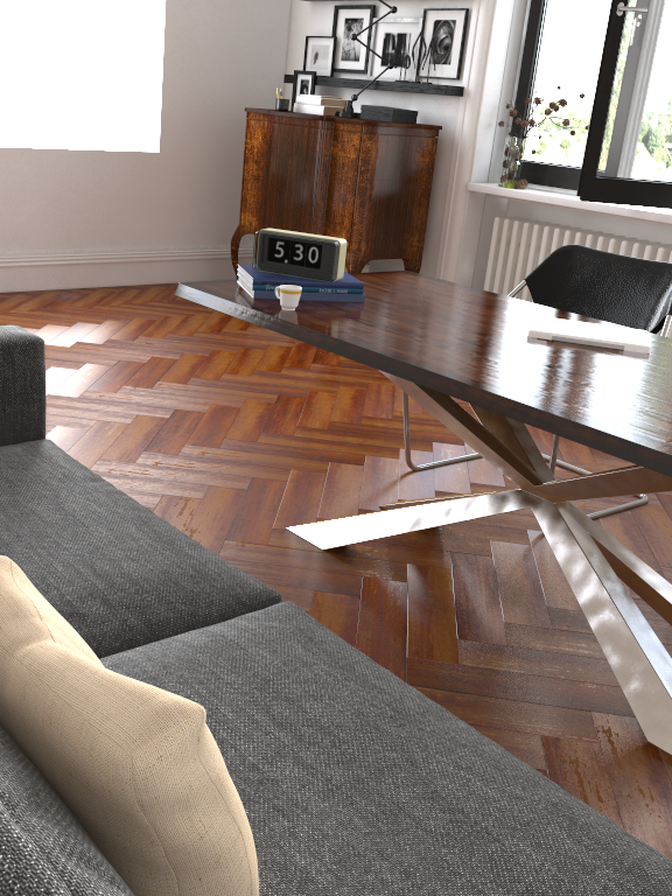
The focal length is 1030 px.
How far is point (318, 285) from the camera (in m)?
3.20
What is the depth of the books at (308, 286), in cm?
321.8
